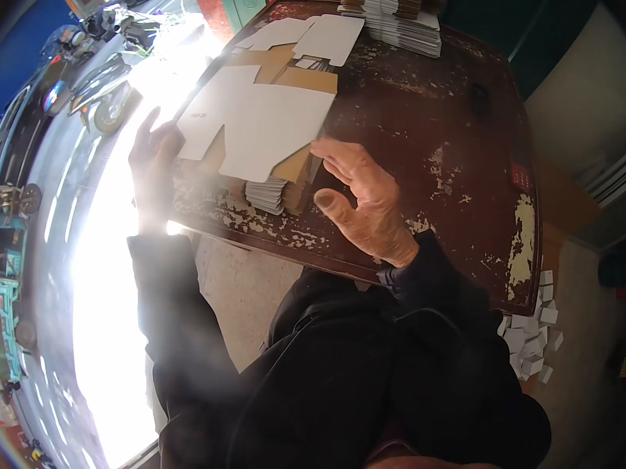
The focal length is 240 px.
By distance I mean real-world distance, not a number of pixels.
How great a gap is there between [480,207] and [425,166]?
0.137m

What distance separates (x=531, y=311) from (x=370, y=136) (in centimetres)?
48.9

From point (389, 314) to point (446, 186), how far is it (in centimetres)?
25.4

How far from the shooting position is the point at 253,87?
26.9cm

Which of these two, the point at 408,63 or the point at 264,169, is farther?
the point at 408,63

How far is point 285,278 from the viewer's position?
108.7 cm

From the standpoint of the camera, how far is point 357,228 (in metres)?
0.217

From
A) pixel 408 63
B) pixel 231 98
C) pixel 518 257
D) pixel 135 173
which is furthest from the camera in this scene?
pixel 408 63

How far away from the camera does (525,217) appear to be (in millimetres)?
369

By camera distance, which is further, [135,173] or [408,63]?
[408,63]

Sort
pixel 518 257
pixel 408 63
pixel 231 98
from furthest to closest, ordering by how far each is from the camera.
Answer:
pixel 408 63 → pixel 518 257 → pixel 231 98

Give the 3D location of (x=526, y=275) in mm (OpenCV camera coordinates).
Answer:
(441, 85, 347)

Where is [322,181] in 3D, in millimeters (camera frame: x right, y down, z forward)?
(16, -88, 395)

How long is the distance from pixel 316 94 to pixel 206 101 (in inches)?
6.01

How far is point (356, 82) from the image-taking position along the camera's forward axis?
455mm

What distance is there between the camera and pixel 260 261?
44.29 inches

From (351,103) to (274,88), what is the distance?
0.234 m

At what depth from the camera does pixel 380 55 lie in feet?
1.558

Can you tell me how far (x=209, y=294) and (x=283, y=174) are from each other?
3.450 ft

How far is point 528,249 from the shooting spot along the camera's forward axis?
0.357 meters

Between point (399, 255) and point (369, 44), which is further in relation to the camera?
point (369, 44)

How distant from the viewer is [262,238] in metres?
0.389

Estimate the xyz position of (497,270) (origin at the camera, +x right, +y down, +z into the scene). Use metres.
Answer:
(0.349, 0.069, 0.355)
